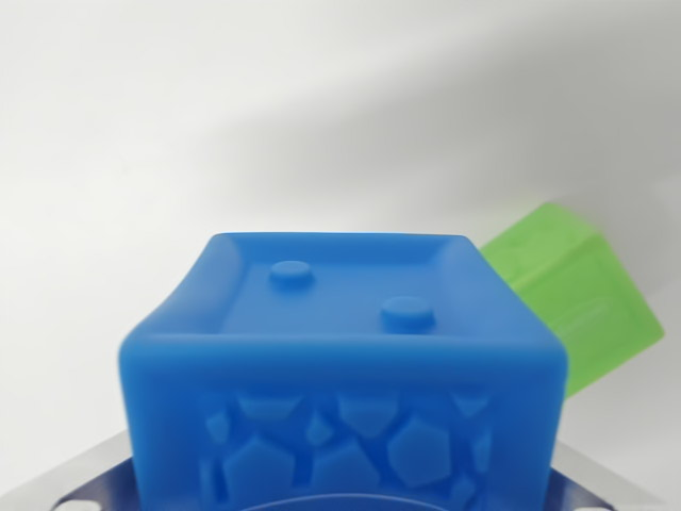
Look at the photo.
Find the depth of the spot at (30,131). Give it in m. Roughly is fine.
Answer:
It's 0.24m away.
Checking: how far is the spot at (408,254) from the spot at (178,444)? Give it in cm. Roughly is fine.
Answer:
About 5cm apart.
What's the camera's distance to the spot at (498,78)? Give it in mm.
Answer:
The depth is 232mm.
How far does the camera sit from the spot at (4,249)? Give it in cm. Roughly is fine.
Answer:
Estimated at 26cm.
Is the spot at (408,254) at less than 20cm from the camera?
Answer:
yes
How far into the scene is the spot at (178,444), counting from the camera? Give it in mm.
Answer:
74mm, roughly.
